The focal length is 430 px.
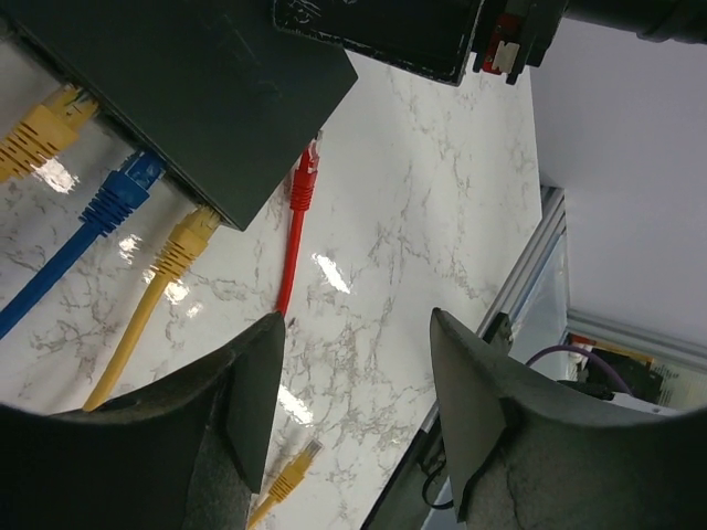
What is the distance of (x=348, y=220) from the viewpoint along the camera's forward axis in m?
0.276

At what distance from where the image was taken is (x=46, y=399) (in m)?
0.166

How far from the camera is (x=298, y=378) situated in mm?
274

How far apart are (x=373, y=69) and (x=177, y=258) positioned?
0.166 meters

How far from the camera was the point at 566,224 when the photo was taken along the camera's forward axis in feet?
2.103

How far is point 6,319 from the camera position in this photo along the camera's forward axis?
140mm

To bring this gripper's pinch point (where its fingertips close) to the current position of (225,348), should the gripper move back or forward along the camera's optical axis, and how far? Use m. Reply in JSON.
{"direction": "back", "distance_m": 0.041}

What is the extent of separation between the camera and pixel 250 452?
0.101 metres

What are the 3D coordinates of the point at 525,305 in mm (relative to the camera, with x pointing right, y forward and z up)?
(218, 569, -51)

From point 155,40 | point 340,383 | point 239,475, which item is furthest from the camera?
point 340,383

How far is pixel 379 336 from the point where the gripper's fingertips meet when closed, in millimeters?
188

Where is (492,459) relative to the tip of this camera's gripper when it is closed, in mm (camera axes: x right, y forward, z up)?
(26, -70, -17)

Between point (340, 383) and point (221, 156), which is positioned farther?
point (340, 383)

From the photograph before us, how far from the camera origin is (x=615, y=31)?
422 mm

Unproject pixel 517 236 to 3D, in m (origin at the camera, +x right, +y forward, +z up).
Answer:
(0.185, 0.508, 0.035)

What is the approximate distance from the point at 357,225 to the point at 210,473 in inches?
8.59

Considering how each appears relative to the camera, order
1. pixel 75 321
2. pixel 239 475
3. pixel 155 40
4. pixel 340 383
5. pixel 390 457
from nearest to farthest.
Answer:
pixel 239 475 < pixel 155 40 < pixel 75 321 < pixel 340 383 < pixel 390 457

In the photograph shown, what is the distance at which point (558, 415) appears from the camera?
6.4 centimetres

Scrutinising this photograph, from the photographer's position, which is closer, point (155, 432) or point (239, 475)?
point (155, 432)

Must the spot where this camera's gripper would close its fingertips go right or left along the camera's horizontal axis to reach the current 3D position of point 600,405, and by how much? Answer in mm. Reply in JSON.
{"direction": "right", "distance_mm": 42}

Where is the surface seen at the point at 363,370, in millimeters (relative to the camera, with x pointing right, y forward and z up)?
(3, 329, -79)

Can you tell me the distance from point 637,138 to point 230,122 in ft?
1.624

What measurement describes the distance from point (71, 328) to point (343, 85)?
0.159 metres

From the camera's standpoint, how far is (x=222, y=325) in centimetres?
22.0

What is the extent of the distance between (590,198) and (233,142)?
0.552 metres

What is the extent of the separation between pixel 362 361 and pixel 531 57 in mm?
237

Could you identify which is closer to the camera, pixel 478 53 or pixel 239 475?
pixel 239 475
